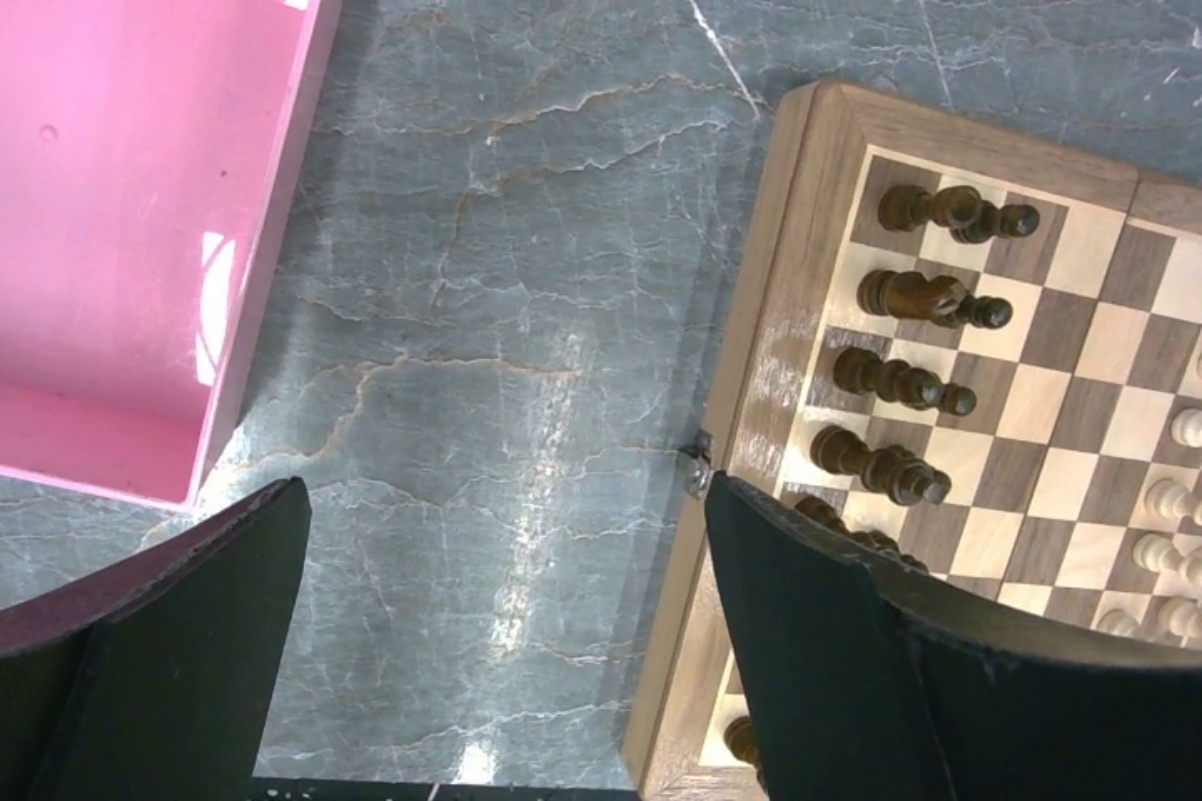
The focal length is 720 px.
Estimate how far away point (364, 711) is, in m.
0.288
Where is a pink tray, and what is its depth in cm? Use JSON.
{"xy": [49, 142], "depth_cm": 21.9}
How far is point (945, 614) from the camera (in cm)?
7.7
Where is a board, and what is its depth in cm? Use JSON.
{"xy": [1080, 376], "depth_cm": 29.3}
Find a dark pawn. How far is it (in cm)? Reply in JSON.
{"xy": [909, 207], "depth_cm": 25.1}
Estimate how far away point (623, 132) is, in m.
0.258
